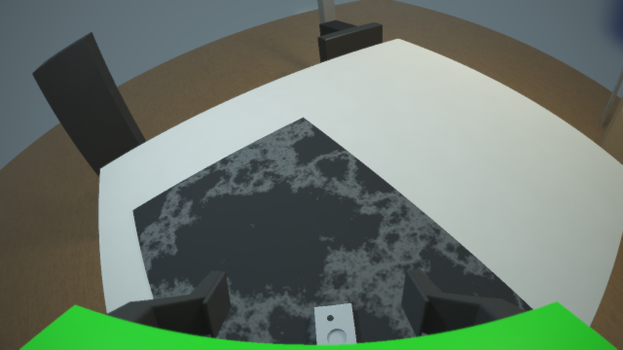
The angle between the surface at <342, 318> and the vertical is 90°.
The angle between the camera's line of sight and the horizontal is 46°.
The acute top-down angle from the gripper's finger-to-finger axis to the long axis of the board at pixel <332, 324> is 86°.
